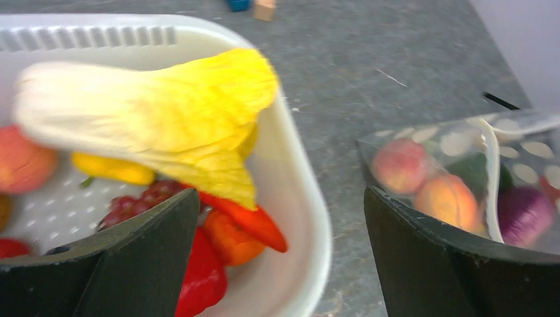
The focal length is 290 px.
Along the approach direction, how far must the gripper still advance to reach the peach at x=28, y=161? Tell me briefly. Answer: Approximately 0.088 m.
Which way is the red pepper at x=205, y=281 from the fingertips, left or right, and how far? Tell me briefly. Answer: About 0.068 m to the left, I think.
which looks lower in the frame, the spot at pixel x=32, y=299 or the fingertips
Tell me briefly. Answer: In the frame, the spot at pixel x=32, y=299 appears lower than the fingertips.
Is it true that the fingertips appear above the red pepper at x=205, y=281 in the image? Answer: Yes.
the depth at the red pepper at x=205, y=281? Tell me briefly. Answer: It's 0.249 m away.
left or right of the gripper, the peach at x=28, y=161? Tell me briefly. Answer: Left!
